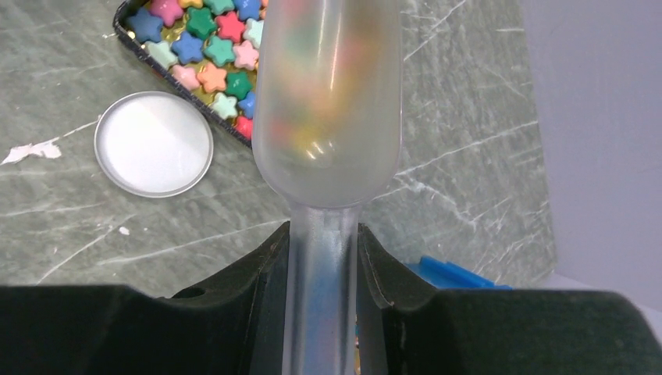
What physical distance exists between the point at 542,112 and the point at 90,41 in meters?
0.595

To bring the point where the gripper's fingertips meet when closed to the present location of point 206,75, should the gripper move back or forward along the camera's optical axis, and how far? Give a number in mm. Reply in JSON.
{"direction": "forward", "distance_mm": 123}

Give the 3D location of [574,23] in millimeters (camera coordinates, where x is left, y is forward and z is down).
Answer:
(-317, 446, -217)

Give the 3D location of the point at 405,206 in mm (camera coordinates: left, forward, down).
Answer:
(-89, 439, 27)

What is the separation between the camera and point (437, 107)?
0.436 meters

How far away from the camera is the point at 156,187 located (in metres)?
0.284

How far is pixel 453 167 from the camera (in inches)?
18.63

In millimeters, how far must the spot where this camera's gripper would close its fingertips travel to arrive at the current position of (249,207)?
199

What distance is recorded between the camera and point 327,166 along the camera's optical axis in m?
0.119

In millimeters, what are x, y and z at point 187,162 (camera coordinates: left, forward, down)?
(129, 292, -21)

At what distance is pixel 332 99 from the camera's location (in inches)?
4.71

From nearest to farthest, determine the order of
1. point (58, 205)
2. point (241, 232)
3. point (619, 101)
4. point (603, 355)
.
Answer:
1. point (603, 355)
2. point (58, 205)
3. point (241, 232)
4. point (619, 101)

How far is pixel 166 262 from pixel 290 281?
0.228 m

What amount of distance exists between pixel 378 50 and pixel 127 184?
24.2cm

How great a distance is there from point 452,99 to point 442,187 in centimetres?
11.8

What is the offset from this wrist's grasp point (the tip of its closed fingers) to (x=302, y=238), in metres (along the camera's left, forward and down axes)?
(0.007, -0.027, 0.000)

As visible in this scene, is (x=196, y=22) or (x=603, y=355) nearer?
(x=603, y=355)

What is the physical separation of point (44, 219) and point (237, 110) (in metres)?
0.167

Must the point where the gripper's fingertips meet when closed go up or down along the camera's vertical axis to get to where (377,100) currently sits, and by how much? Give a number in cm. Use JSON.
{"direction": "up", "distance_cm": 5.0}

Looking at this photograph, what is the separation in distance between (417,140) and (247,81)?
8.91 inches

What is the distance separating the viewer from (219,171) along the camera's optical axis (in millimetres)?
310

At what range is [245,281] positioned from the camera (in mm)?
82

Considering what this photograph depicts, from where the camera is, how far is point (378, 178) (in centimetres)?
12.5

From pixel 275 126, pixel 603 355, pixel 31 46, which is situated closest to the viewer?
pixel 603 355

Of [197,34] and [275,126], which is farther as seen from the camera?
[197,34]

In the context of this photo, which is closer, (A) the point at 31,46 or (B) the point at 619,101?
(A) the point at 31,46

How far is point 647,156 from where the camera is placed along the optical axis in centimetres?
46.4
